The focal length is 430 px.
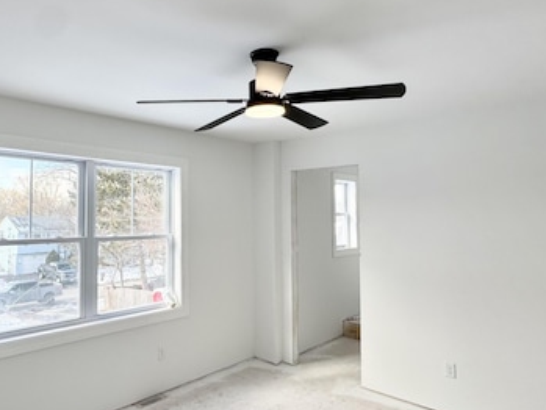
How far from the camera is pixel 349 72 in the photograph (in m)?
2.64

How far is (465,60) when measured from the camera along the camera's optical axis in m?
2.56

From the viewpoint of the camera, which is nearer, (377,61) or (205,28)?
(205,28)

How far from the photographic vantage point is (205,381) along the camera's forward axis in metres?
4.12

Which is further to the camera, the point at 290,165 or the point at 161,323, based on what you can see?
the point at 290,165

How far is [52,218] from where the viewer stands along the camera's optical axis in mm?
3116

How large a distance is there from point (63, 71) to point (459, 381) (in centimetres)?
371

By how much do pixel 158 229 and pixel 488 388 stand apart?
2983 mm

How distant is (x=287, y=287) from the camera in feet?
15.6

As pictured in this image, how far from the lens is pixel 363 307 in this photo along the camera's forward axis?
4191 mm

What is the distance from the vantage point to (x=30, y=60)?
2153 mm

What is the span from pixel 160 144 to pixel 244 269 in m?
1.74

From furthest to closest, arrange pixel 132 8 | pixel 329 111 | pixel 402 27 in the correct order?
pixel 329 111 → pixel 402 27 → pixel 132 8

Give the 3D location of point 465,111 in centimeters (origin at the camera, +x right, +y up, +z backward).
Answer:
(148, 74, -369)

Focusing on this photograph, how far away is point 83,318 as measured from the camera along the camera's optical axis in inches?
130

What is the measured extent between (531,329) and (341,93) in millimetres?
2496

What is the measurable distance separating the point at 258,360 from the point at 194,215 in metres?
1.84

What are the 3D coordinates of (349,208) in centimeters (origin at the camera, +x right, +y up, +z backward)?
(103, -5, -633)

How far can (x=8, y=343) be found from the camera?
2696 millimetres

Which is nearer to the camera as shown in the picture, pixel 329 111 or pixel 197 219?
pixel 329 111

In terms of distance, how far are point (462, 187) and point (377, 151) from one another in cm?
77

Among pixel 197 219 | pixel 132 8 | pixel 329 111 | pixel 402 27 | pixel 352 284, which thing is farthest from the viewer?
pixel 352 284

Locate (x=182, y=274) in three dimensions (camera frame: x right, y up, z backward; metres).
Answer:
(-0.89, -0.67, -4.04)
